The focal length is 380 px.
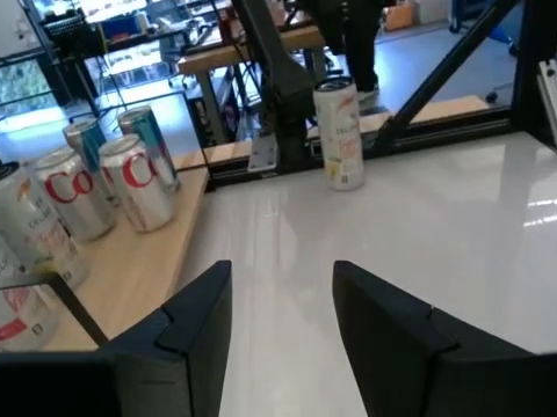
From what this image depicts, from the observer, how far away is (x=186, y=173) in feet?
2.106

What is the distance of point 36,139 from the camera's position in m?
3.197

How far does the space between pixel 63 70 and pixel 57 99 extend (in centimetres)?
32.4

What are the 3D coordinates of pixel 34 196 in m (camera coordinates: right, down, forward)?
(-0.257, -0.013, 0.372)

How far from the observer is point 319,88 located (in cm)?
51.1

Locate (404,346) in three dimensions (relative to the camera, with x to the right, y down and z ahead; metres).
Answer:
(0.022, 0.025, 0.068)

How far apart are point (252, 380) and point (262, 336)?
0.162 feet

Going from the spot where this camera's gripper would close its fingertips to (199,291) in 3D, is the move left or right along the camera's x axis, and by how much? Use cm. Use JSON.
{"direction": "left", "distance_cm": 1.8}

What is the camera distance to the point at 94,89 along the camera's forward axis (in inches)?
137.22

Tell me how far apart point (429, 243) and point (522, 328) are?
0.425 ft

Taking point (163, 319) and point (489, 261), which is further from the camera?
point (489, 261)

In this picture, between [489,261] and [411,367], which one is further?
[489,261]

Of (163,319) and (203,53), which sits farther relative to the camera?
(203,53)

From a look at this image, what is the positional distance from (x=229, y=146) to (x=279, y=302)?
1.480ft

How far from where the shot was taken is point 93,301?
1.335 feet

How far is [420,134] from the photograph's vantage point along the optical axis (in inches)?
24.82

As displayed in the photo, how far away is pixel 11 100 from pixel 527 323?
180.64 inches

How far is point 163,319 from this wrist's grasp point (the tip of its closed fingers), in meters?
0.047

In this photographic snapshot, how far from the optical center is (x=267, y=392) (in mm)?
334

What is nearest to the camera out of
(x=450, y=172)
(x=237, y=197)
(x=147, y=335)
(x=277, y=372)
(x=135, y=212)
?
(x=147, y=335)

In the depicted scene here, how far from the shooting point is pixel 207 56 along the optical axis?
195.3 centimetres

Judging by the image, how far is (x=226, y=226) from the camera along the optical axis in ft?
1.861

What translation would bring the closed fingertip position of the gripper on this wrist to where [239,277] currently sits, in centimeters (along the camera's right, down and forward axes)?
(-5.0, 6.6, 35.8)

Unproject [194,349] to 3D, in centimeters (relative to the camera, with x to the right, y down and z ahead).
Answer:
(-1.4, 2.3, 6.0)

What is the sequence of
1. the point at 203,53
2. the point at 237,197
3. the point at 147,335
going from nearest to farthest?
the point at 147,335 < the point at 237,197 < the point at 203,53

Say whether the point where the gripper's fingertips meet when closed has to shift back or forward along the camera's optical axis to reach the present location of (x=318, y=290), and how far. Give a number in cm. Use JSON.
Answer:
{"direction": "forward", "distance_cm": 31.4}

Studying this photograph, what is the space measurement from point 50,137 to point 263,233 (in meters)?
3.379
